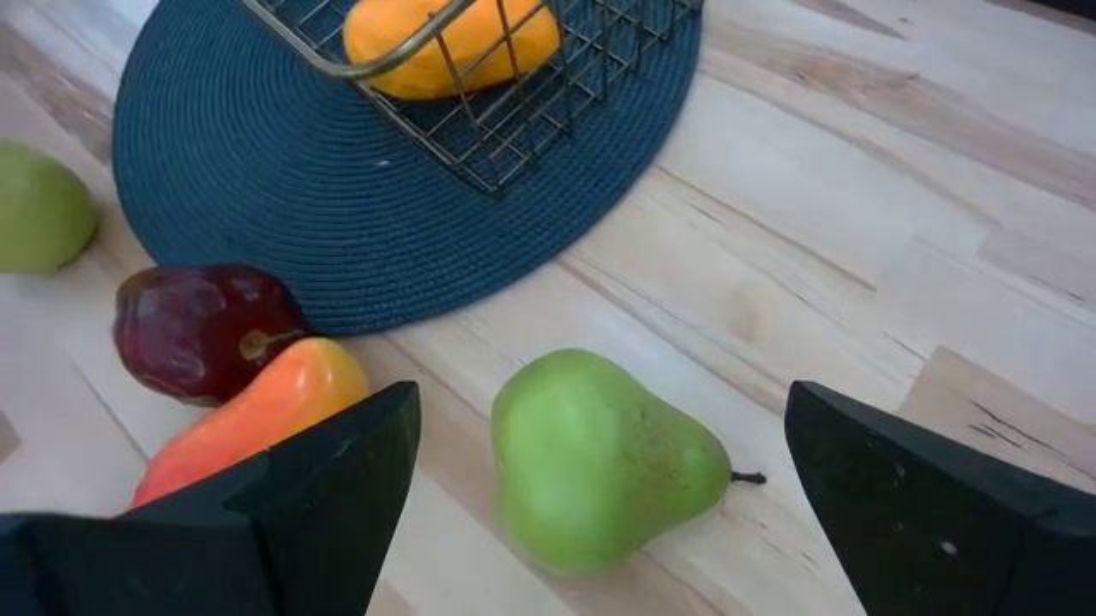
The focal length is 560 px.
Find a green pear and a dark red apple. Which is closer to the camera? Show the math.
Green pear: at (47, 213), depth ≈ 30.1 cm
Dark red apple: at (208, 319), depth ≈ 22.8 cm
Depths: 22.8 < 30.1
Closer: dark red apple
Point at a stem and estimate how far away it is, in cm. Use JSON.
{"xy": [740, 478], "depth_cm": 21.6}
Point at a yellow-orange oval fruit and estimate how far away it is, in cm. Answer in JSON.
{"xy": [389, 24], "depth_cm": 26.7}
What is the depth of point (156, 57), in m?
0.380
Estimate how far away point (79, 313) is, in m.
0.313
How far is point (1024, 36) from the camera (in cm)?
26.1
